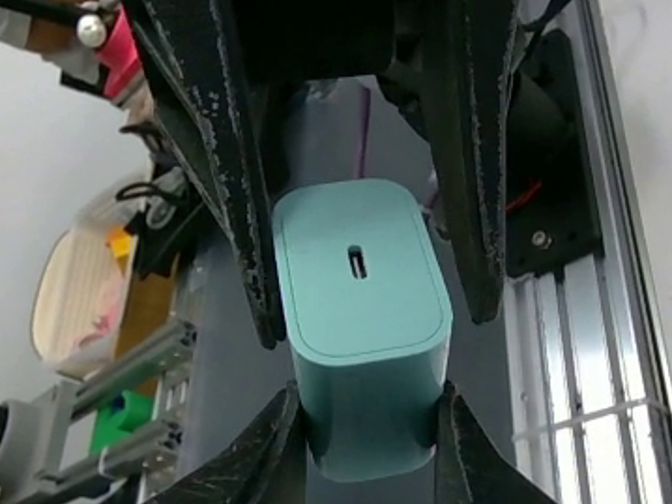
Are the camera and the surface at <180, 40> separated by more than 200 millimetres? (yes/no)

no

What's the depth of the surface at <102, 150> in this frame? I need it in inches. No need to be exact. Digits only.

65

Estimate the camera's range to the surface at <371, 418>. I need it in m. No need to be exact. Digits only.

0.13

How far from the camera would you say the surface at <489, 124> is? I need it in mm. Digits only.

134

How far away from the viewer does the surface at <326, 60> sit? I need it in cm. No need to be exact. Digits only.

19

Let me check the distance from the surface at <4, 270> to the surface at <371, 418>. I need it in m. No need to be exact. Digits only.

1.77

